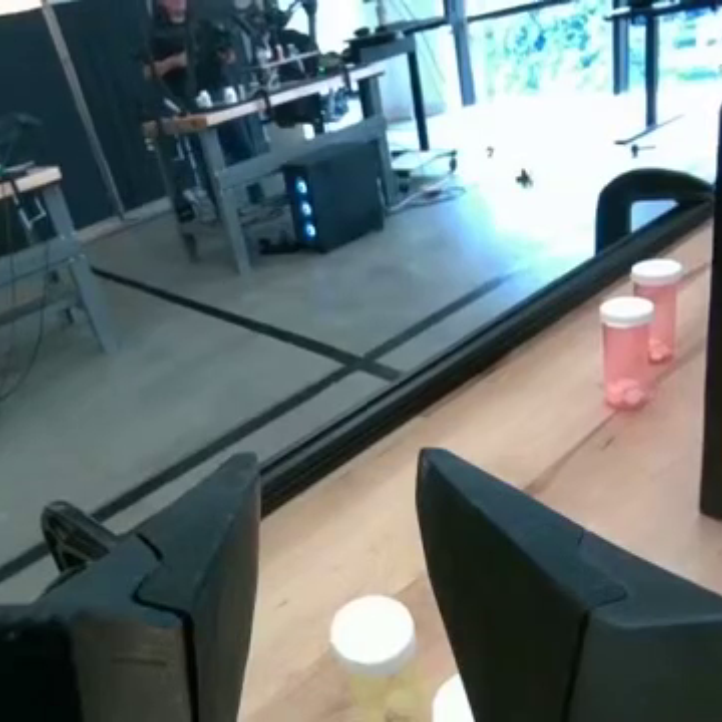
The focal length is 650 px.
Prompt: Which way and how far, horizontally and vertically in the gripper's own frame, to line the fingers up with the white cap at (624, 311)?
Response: Right: 18 centimeters, down: 4 centimeters.

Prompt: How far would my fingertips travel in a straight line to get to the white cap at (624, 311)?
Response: 30 centimeters.

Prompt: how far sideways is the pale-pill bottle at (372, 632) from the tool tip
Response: Right: 2 centimeters.

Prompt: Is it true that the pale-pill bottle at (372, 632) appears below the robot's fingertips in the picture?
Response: Yes.

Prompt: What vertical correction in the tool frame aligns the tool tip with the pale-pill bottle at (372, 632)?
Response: Down: 9 centimeters.

